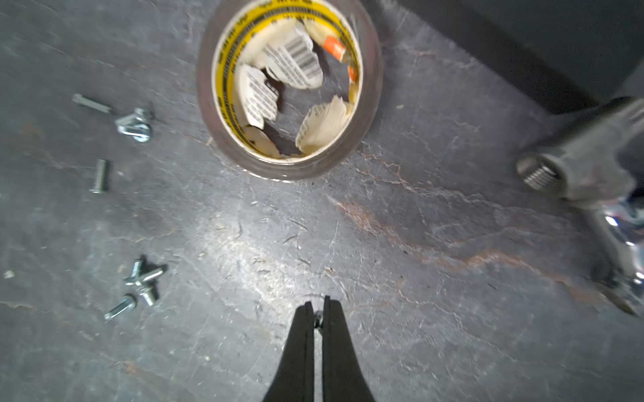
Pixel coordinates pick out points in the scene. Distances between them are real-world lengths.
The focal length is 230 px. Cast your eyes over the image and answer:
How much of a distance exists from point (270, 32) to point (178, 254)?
14.8cm

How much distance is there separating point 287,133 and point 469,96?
0.108 m

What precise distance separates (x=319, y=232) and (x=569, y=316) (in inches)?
6.24

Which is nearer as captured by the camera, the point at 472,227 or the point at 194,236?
the point at 472,227

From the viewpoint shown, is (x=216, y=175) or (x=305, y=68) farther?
(x=216, y=175)

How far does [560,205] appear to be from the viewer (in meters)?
0.130

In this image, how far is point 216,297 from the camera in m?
0.160

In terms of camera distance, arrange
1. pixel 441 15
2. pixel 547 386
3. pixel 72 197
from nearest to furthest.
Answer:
pixel 441 15 → pixel 547 386 → pixel 72 197

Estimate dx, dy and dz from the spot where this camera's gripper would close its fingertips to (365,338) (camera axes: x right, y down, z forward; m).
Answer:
(0.032, 0.040, 0.057)

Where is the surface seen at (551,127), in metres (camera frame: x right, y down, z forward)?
(0.131, -0.035, 0.125)

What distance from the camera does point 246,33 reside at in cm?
12.7

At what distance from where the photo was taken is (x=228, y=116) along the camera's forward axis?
0.129m

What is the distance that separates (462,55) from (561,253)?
12.3cm

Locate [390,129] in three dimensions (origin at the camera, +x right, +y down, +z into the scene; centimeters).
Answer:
(4.4, -3.6, 13.5)

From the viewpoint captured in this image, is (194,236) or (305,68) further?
(194,236)

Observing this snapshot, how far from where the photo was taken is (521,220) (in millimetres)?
134

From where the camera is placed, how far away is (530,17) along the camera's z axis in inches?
4.00

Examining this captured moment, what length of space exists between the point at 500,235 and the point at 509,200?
20mm

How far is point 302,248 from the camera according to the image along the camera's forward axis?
0.150 m

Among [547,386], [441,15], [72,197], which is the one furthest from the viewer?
[72,197]

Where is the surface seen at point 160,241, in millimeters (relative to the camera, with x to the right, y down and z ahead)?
(-111, 31, 160)

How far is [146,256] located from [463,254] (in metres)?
0.215

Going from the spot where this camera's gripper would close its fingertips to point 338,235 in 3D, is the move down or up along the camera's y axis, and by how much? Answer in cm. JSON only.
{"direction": "up", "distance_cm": 2.6}

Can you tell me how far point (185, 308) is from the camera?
16.4 centimetres

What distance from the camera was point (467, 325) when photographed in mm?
144

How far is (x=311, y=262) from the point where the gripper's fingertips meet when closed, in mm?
56

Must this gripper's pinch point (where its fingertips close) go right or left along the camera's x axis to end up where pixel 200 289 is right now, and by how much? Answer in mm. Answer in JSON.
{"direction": "left", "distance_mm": 84}
